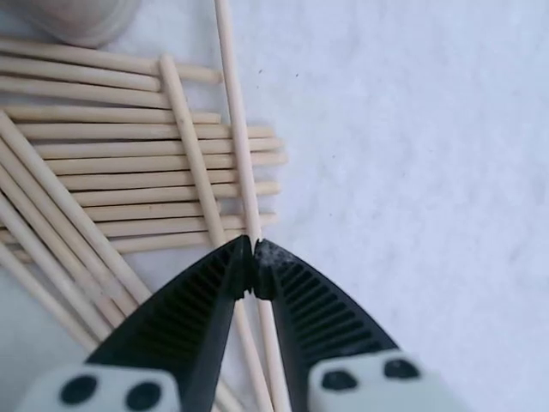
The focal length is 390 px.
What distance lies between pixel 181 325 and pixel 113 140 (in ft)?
0.276

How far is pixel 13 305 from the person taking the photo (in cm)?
15.0

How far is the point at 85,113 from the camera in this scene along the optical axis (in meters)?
0.140

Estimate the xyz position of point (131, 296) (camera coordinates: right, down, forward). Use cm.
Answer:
(-5.9, 3.5, 15.2)

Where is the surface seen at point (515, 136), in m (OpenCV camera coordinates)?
(0.100, -0.030, 0.166)

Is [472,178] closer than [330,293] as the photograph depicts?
No

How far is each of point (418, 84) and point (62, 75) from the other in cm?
13.6

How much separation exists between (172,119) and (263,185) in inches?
1.67

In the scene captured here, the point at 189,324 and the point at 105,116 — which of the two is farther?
the point at 105,116

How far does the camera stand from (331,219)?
161 millimetres

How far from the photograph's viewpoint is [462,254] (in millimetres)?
166

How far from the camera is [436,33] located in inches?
6.35

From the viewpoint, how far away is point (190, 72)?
5.78 inches

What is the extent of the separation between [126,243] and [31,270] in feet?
0.119

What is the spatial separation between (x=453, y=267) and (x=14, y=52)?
0.615 ft

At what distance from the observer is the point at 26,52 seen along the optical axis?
5.30 inches

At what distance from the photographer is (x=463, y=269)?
0.546ft

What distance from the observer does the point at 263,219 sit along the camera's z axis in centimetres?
15.5

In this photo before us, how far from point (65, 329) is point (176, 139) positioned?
0.084m

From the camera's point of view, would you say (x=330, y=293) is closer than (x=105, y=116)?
Yes

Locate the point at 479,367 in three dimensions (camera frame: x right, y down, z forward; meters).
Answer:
(0.085, 0.070, 0.168)
